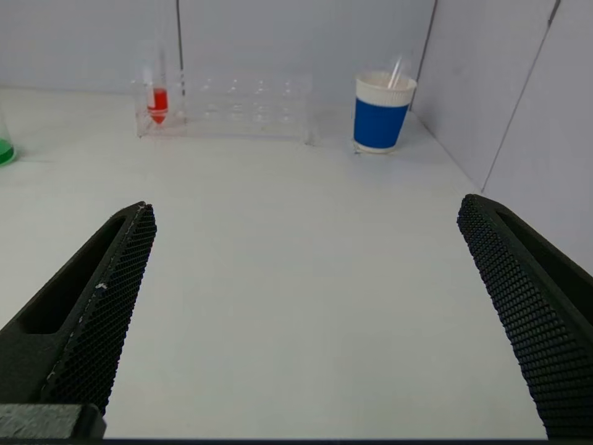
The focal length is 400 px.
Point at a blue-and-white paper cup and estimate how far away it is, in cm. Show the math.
Location: (381, 101)
Edge pixels: (368, 152), (388, 73)
Span in pixels = sqrt((388 - 368)^2 + (152 - 73)^2) = 81 px
True span: about 11.0 cm
Depth = focal length * true span / span in pixels = 400 * 11.0 / 81 = 54.3 cm
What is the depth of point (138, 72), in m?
0.672
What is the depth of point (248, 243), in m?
0.364
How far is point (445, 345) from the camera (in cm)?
28.2
